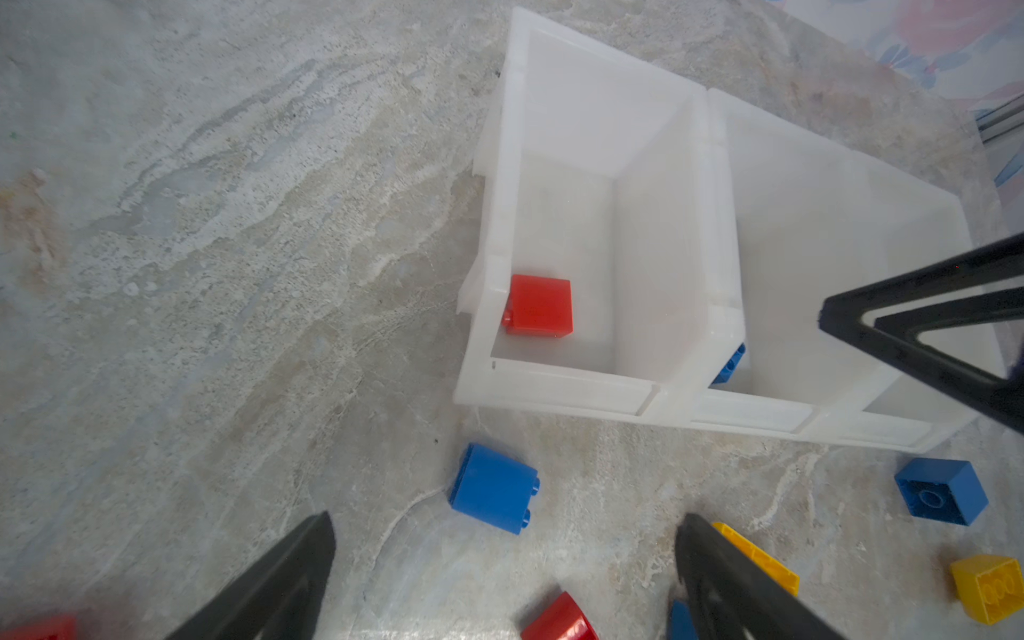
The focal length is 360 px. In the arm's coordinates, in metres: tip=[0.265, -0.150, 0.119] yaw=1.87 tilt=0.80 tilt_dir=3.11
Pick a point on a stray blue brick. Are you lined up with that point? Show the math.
Stray blue brick: at (494, 487)
Going straight down, the gripper lands at: (444, 479)
Offset right in the picture ≈ 0.023 m
Offset up in the picture ≈ -0.003 m
Picture right, in the arm's axes = (cos(yaw), sin(yaw)) = (cos(1.87), sin(1.87)) = (-0.295, 0.956)
Picture up, in the arm's axes = (-sin(yaw), cos(yaw)) = (-0.956, -0.295)
Move = offset right × picture right + offset up × picture up = 0.023 × (-0.295, 0.956) + (-0.003) × (-0.956, -0.295) = (-0.004, 0.023) m
Target = tip + move = (0.265, -0.150) + (-0.004, 0.023) = (0.261, -0.127) m
Distance to move = √((-0.004)² + 0.023²) = 0.023 m
Lined up (within 0.02 m)? 0.023 ≥ 0.02, so no
